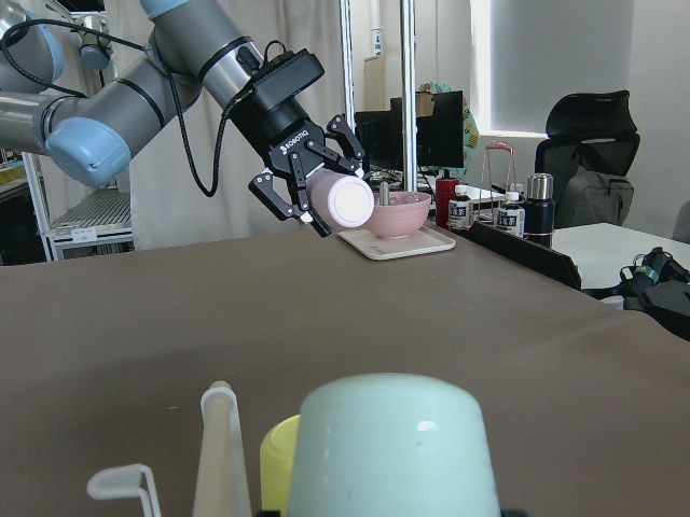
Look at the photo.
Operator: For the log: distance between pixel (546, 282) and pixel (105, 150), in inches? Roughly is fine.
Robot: 29
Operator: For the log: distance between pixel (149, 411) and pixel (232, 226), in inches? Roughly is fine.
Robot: 55
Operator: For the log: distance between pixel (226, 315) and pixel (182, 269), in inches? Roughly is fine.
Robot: 13
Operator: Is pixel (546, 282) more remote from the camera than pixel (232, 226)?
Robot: nope
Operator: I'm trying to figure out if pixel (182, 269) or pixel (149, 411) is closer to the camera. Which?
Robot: pixel (149, 411)
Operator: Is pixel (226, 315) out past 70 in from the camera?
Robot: nope
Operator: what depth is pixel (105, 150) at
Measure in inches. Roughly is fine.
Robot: 21
